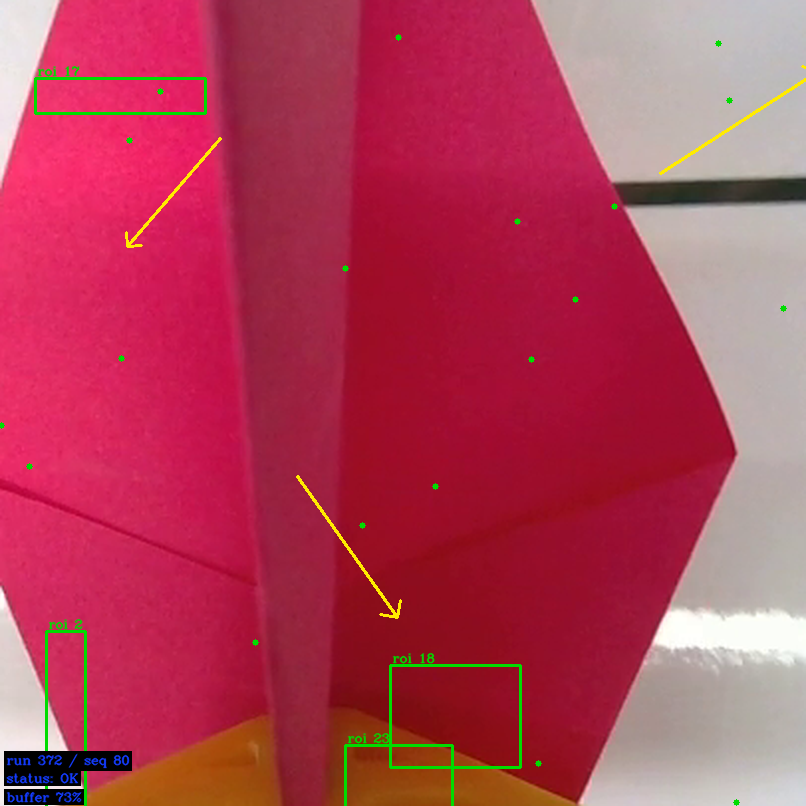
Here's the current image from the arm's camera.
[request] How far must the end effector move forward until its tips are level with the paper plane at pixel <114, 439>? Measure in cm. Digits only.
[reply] 1.6
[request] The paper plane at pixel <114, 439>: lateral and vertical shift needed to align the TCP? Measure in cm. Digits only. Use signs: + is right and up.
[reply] [-2.3, 3.4]
